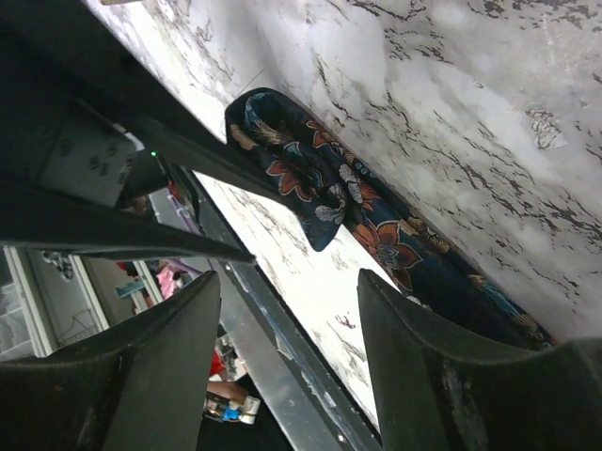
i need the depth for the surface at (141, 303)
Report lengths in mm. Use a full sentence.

Relative to the camera, the surface at (141, 303) sits at a depth of 2174 millimetres.

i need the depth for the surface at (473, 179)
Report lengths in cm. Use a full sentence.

The camera sees the surface at (473, 179) at a depth of 11.5 centimetres.

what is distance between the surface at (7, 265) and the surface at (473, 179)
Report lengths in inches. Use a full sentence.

Going straight from the surface at (7, 265) to the surface at (473, 179) covers 113.1 inches.

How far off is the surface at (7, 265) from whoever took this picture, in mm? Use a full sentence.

The surface at (7, 265) appears at a camera distance of 2263 millimetres.

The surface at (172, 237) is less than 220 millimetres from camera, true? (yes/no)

yes

